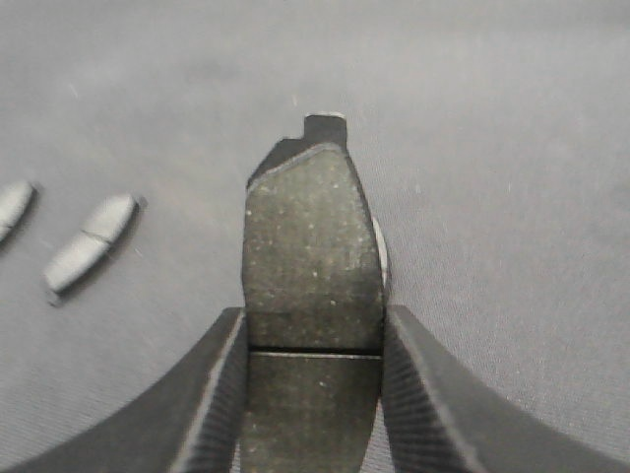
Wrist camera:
* **3D distance between the point at x=550, y=348 and the point at x=167, y=320:** 10.4 inches
* **nearest pick (the point at x=563, y=383, the point at x=86, y=38):** the point at x=563, y=383
* **estimated depth of the point at x=169, y=205:** 17.5 inches
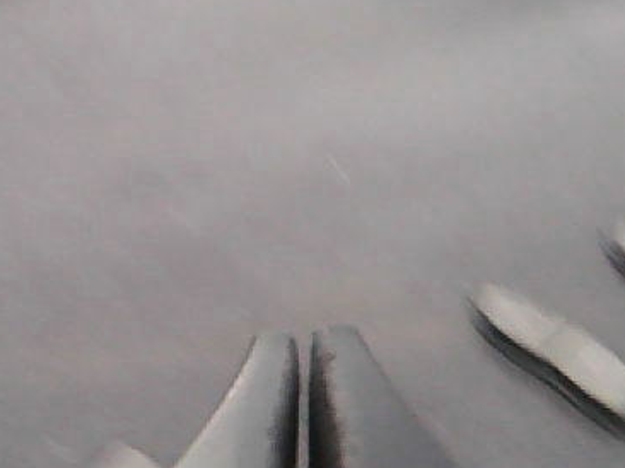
* **3D distance between the point at x=526, y=446 and the point at x=60, y=35:** 20.2 inches
* **nearest pick (the point at x=526, y=446, the point at x=402, y=443):** the point at x=402, y=443
* **estimated depth of the point at x=349, y=292:** 18.9 inches
